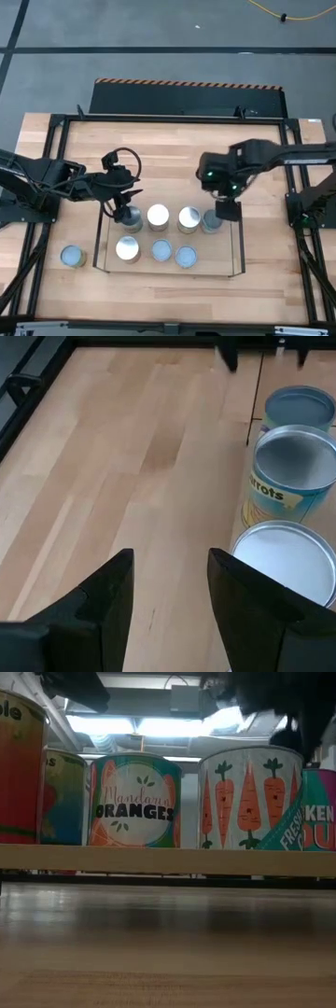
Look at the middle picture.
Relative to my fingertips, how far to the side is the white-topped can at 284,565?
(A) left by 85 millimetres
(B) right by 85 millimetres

(B)

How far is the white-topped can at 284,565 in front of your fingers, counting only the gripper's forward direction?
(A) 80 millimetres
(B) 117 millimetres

(A)

